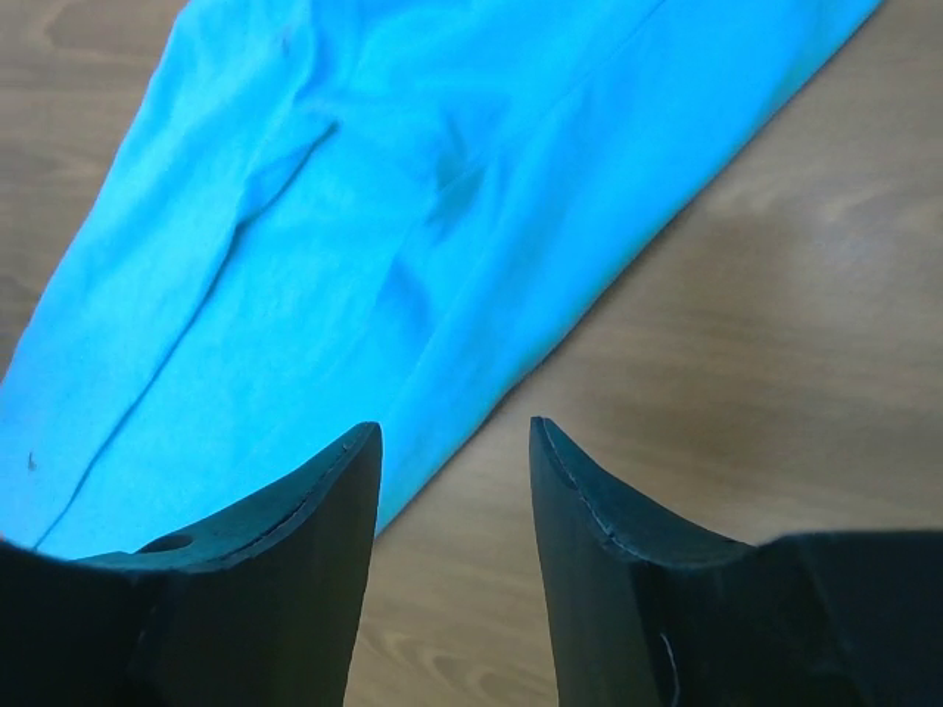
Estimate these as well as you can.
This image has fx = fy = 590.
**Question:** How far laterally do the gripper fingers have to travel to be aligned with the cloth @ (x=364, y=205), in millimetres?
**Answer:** 39 to the left

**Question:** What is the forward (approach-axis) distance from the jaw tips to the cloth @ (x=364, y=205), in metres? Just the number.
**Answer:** 0.120

